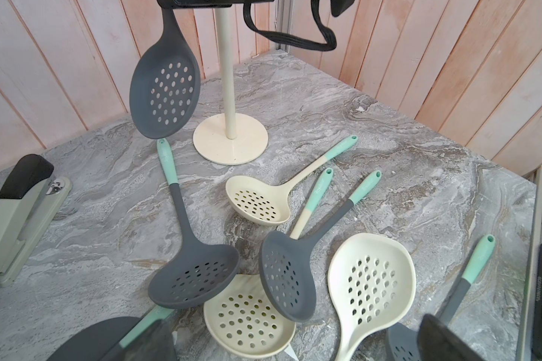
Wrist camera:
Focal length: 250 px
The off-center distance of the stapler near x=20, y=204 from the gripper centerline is 33.1 cm to the left.
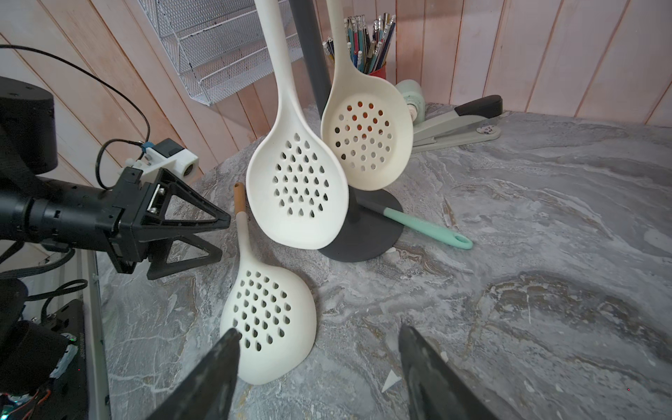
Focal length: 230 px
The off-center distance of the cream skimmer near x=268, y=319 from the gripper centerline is 5.7 cm to the left.
